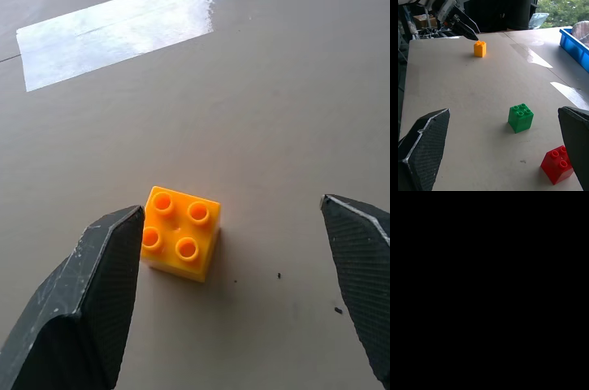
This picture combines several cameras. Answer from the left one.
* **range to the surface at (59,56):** 21.2 centimeters
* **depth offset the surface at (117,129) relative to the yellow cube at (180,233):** 5.5 centimeters
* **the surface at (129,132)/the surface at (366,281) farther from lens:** The surface at (129,132)
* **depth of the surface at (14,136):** 19.1 centimeters
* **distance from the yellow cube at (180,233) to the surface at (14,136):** 12.8 centimeters
